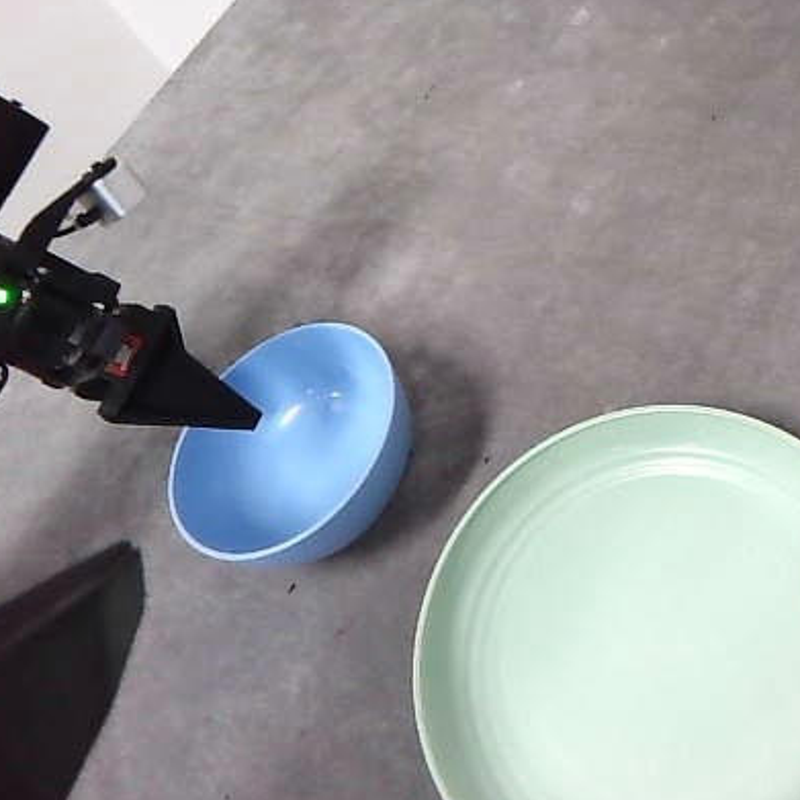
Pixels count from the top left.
What is the depth gap between the gripper fingertips and the bowl located at (301, 451), along the approach direction only? (Unit: inches)
Answer: Estimated 14.2 inches.
What is the depth gap between the gripper fingertips and the plate located at (651, 639), along the approach direction only? (Unit: inches)
Answer: Estimated 8.1 inches.
how far left-right is the bowl located at (301, 451) relative to the hand
(Unit: inches)
Answer: That's 4.0 inches to the left.
Determine the left-right offset of the plate located at (651, 639) from the fingertips. (Unit: inches)
Answer: Best guess: 2.7 inches to the right.
